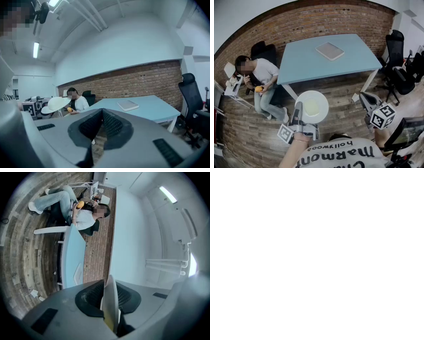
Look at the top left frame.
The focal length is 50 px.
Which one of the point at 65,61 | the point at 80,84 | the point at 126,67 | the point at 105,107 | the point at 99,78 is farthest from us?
the point at 65,61

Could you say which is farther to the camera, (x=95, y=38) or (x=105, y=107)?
(x=95, y=38)

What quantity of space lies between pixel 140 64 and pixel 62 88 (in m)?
3.655

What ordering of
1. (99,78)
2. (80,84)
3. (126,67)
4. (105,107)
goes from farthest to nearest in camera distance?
1. (80,84)
2. (99,78)
3. (126,67)
4. (105,107)

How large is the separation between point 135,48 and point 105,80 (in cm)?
104.5

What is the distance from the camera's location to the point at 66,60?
205.6 cm

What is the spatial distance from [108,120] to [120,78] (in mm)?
1223

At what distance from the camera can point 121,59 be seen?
107.1cm

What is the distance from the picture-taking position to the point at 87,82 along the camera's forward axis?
1.696 m

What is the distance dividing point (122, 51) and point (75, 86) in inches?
79.94

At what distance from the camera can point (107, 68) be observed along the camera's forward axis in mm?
1222

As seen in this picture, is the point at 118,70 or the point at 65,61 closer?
the point at 118,70

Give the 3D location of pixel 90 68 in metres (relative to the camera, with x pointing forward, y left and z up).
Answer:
(1.437, 0.415, 0.439)

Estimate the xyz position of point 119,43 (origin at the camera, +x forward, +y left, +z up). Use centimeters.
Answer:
(105.6, -33.8, 95.1)

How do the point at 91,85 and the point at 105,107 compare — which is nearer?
the point at 105,107

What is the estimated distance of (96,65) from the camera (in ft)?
4.386

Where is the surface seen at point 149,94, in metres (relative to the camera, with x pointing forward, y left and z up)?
(0.968, -0.952, -0.239)

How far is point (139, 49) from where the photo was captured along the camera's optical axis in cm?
88.3

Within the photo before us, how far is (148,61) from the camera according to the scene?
0.840 metres

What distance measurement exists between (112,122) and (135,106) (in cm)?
72.5

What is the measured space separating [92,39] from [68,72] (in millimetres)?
1597

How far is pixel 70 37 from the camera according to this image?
1442mm

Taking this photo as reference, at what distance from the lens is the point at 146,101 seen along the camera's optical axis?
0.717 metres
